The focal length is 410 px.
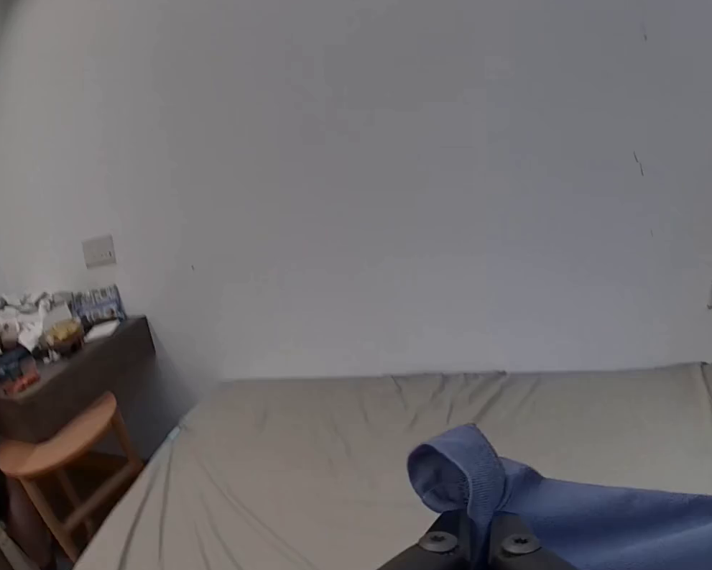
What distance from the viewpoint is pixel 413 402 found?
3.574 ft

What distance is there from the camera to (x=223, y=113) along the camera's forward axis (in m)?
1.155

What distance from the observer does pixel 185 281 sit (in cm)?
132.5

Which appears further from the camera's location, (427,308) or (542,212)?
(427,308)

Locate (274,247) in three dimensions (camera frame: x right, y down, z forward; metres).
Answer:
(-0.244, -0.112, 1.226)

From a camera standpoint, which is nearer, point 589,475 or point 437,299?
point 589,475

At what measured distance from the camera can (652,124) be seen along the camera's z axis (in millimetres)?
886

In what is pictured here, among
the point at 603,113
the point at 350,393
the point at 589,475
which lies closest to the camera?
the point at 589,475

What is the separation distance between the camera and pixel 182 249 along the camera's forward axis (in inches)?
51.05

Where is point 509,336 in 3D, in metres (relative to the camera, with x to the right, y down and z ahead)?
(0.450, 0.151, 1.139)

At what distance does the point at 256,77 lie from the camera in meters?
1.110

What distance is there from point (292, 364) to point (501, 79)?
3.427 ft

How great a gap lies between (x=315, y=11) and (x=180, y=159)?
0.580m

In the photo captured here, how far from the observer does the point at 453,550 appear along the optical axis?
76 mm

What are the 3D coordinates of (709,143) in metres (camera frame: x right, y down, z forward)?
(0.987, -0.471, 0.845)

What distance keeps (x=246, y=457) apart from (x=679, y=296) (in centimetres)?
132.9

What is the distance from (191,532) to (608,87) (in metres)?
1.476

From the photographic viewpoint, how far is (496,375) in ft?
3.806

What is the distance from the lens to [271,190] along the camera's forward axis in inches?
46.62

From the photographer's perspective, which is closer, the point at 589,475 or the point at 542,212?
the point at 589,475

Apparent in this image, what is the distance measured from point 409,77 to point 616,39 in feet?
1.931

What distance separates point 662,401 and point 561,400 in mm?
299

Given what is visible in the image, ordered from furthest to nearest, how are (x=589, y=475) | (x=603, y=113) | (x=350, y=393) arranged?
(x=350, y=393) → (x=603, y=113) → (x=589, y=475)
